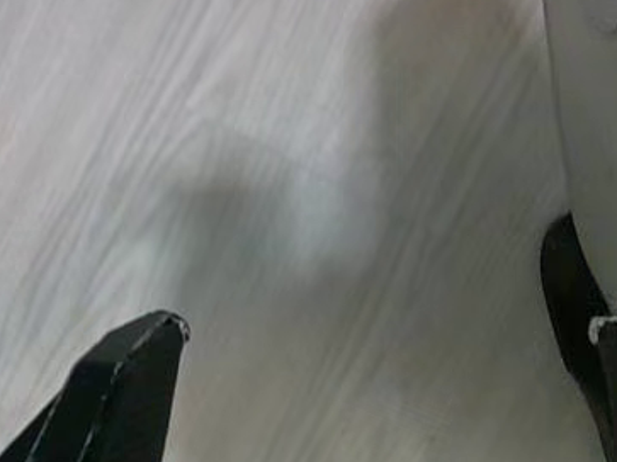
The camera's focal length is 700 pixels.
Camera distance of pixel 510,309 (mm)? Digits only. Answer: 441
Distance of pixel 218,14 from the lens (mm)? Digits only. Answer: 483
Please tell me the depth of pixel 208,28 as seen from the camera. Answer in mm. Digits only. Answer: 483
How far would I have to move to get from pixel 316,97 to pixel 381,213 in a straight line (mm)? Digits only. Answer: 89
